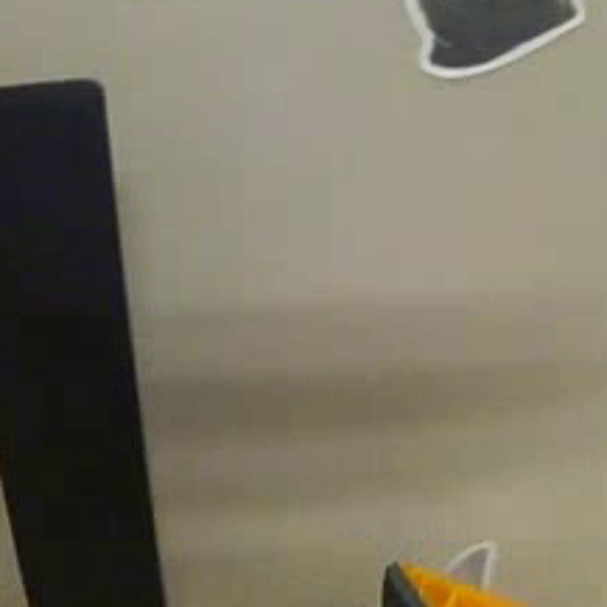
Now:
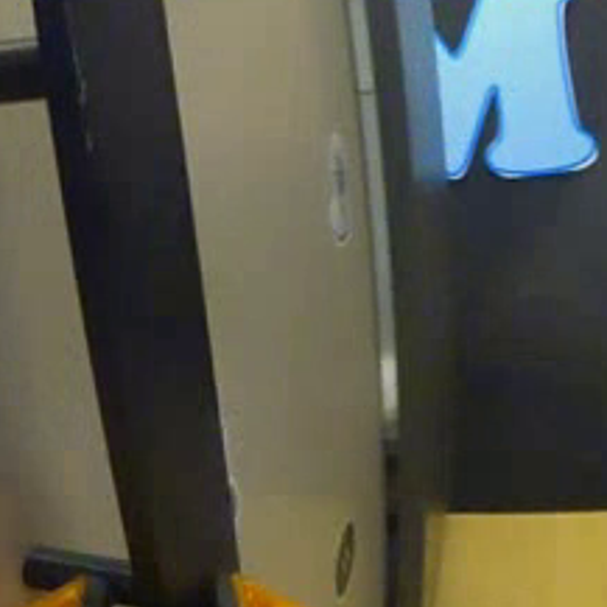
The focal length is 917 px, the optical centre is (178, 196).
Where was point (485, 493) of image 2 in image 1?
hidden
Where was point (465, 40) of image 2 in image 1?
hidden
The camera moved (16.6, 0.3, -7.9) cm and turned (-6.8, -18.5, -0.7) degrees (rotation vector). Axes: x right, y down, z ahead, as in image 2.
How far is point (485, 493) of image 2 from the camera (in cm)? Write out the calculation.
In image 1: hidden, so can't triangulate
Depth by eye: about 103.1 cm
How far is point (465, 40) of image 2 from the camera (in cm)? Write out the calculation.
In image 1: hidden, so can't triangulate
Depth by eye: about 105.8 cm
